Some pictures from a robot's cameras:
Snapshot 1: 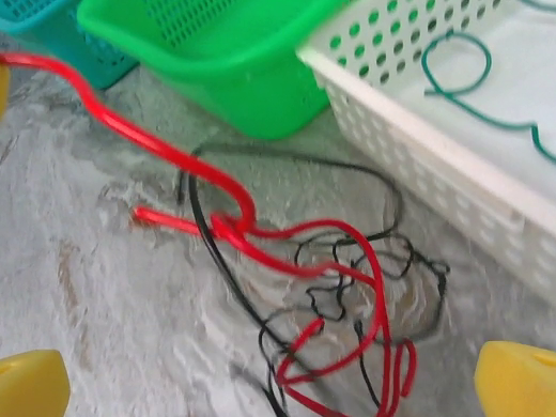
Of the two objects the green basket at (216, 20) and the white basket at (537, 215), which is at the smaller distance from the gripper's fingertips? white basket
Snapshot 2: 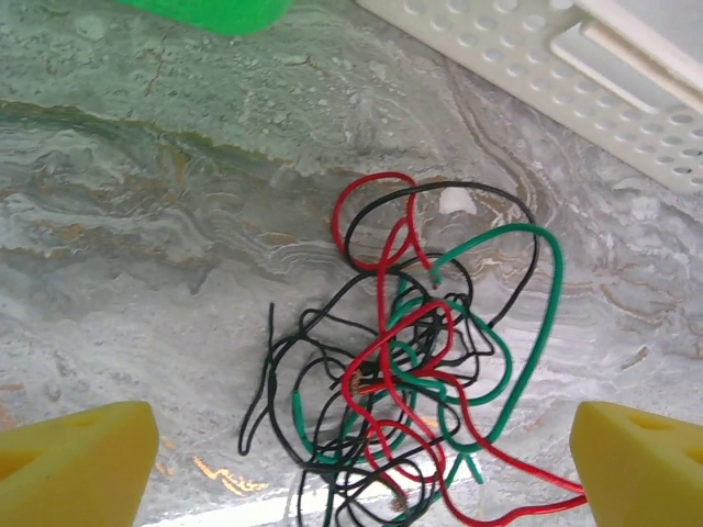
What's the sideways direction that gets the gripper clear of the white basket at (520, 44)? left
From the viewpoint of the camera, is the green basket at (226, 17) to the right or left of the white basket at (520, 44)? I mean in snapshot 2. left
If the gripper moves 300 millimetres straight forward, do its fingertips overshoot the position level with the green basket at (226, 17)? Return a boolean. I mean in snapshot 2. true
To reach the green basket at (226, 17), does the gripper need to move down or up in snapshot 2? up
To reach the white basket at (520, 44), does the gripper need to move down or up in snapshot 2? up
